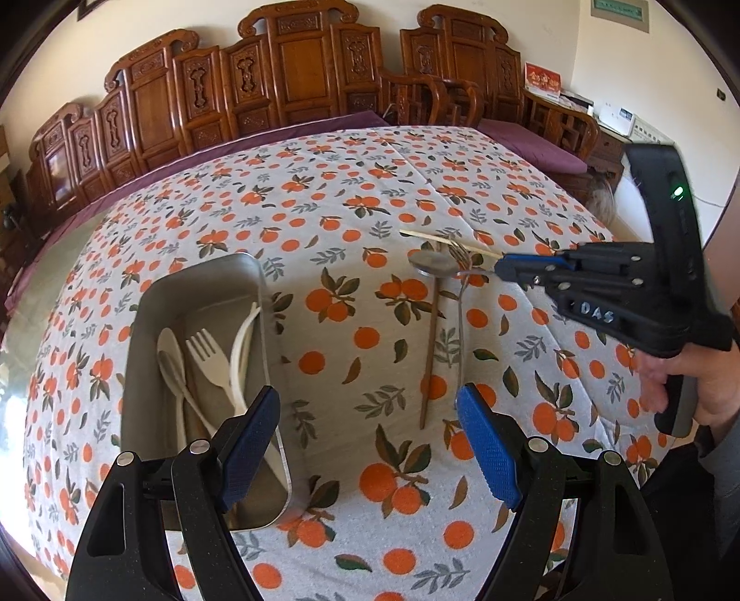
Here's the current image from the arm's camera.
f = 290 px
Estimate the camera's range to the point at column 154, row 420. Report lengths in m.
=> 0.167m
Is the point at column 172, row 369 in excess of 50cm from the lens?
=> no
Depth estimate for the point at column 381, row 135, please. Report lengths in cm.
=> 54.8cm
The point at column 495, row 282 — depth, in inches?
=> 10.7in
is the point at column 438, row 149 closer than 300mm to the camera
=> no
